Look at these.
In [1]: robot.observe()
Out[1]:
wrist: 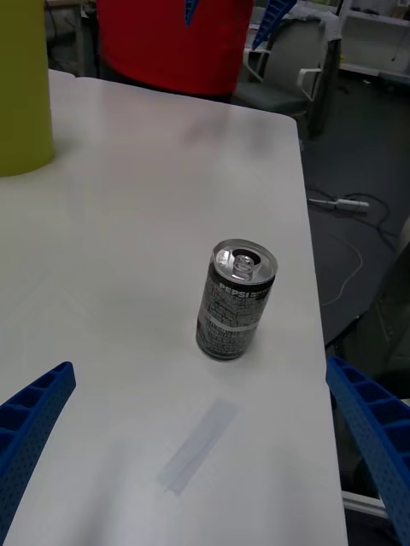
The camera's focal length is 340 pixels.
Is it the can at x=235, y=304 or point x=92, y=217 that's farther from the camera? Point x=92, y=217
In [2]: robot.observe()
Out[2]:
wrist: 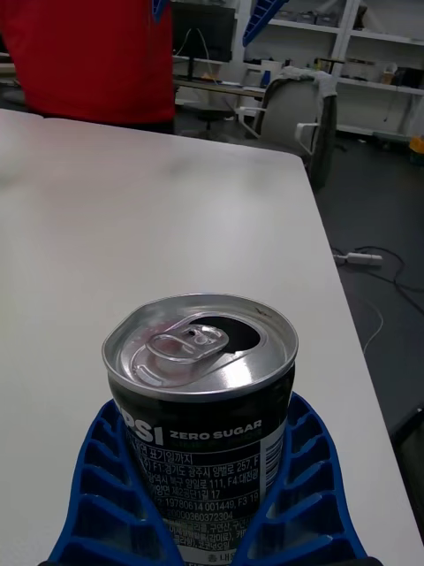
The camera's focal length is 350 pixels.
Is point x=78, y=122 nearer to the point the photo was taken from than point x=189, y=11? Yes
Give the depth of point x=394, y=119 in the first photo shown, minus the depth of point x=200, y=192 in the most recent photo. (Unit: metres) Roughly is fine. 3.37 m
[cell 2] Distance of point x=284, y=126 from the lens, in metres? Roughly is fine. 2.48 m
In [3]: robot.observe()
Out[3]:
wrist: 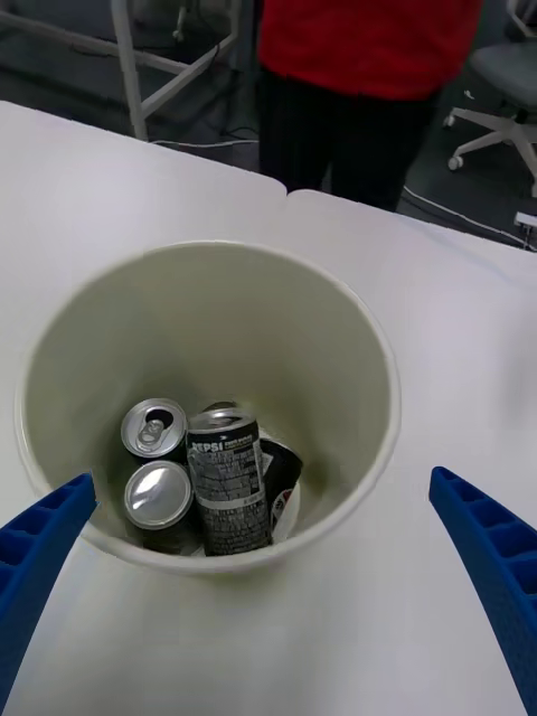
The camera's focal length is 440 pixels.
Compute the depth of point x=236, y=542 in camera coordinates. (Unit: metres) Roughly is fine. 0.28 m
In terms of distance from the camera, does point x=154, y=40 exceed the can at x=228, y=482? Yes
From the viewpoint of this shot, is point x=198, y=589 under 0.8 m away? Yes
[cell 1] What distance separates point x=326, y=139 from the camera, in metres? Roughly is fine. 3.17 m
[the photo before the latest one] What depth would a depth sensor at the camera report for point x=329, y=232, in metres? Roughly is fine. 2.49 m
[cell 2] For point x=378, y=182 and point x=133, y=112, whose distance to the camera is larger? Point x=378, y=182
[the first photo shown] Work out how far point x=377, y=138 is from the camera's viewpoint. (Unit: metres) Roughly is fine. 3.34 m
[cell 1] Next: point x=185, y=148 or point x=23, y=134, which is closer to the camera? Point x=23, y=134
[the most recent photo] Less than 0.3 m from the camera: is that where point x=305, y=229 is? No
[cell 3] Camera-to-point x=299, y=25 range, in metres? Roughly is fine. 0.73 m
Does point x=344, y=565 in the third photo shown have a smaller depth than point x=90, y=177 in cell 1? Yes
